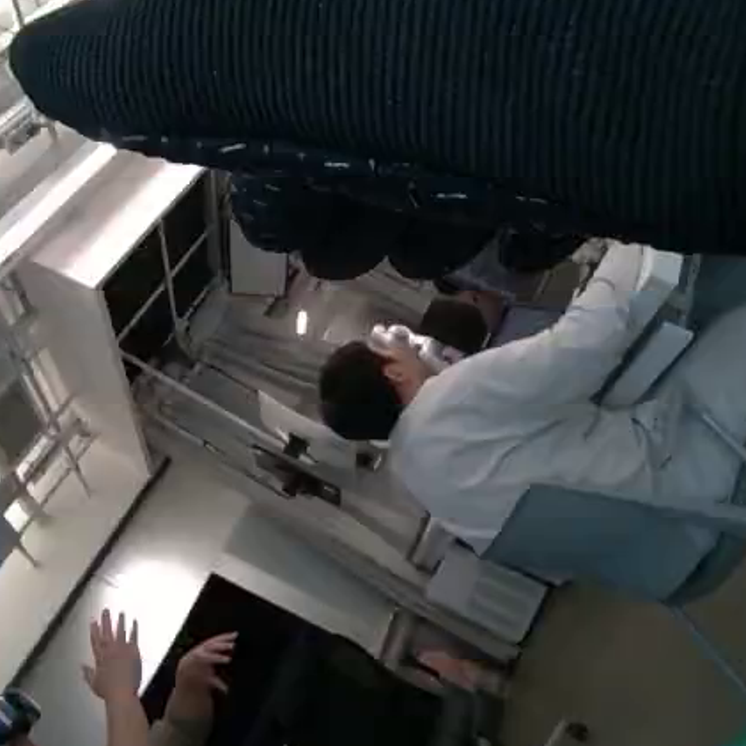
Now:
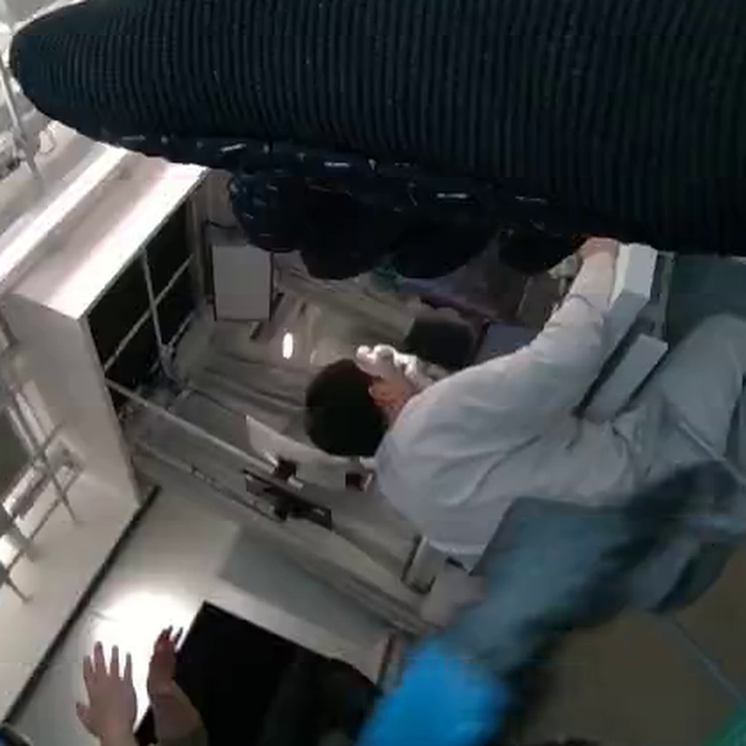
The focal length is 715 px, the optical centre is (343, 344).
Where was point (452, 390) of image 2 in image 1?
[469, 373]
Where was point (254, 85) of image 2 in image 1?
on the gripper
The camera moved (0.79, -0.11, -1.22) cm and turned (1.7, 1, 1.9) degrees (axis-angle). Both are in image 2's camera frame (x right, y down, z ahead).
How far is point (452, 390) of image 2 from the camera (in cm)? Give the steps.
Same point in image 1: (469, 373)
Lens distortion: small
Corrected for the turn = (469, 373) rotated by (-1.7, -1, -1.9) degrees = (458, 390)
Disparity in x = 458 - 452 = 6 px, too small to triangulate
Estimated depth: about 98.0 cm
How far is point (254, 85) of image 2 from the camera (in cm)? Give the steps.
Same point in image 1: it moves with the camera, so can't triangulate
Estimated depth: about 7.1 cm
